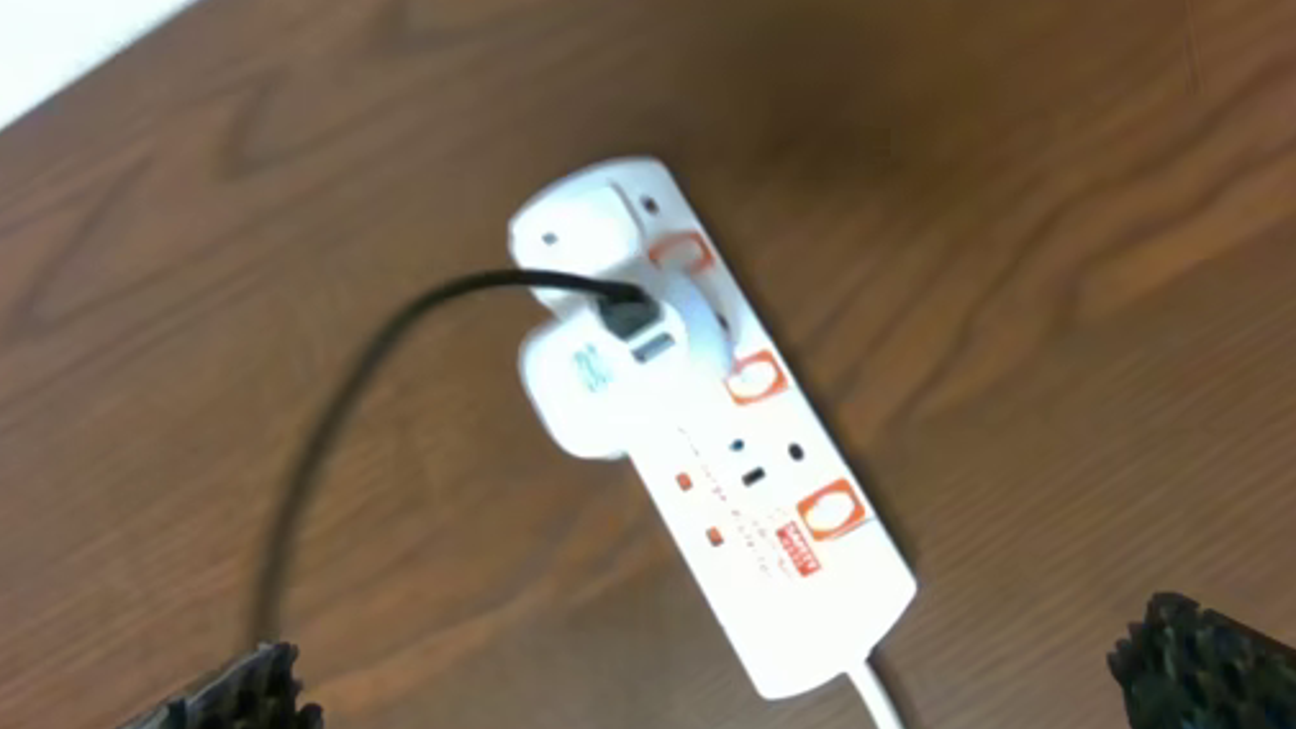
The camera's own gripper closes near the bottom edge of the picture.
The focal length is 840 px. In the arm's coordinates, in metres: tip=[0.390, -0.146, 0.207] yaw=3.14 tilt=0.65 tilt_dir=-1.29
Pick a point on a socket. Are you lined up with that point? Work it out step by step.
Socket: pixel (717, 455)
Where the gripper would land if lowered vertically: (806, 602)
Gap right in the image: about -0.030 m
Gap up in the image: about 0.050 m
Image right, in the arm's axes = (cos(yaw), sin(yaw)) = (cos(3.14), sin(3.14)) = (-1.000, 0.002)
Image up, in the arm's axes = (-sin(yaw), cos(yaw)) = (-0.002, -1.000)
Move = gap right * image right + gap up * image up = -0.030 * (-1.000, 0.002) + 0.050 * (-0.002, -1.000) = (0.030, -0.050) m
Target = tip + move = (0.390, -0.146) + (0.030, -0.050) = (0.420, -0.196) m
Length of the move = sqrt(0.030^2 + (-0.050)^2) = 0.058 m
Lined up (within 0.02 m)? 0.058 >= 0.02, so no
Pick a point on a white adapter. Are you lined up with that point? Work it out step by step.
White adapter: pixel (583, 381)
Where the gripper would land if lowered vertically: (806, 602)
Gap right in the image: about -0.068 m
Gap up in the image: about 0.071 m
Image right, in the arm's axes = (cos(yaw), sin(yaw)) = (cos(3.14), sin(3.14)) = (-1.000, 0.002)
Image up, in the arm's axes = (-sin(yaw), cos(yaw)) = (-0.002, -1.000)
Move = gap right * image right + gap up * image up = -0.068 * (-1.000, 0.002) + 0.071 * (-0.002, -1.000) = (0.068, -0.071) m
Target = tip + move = (0.390, -0.146) + (0.068, -0.071) = (0.458, -0.217) m
Length of the move = sqrt(0.068^2 + (-0.071)^2) = 0.098 m
Lined up (within 0.02 m)? 0.098 >= 0.02, so no
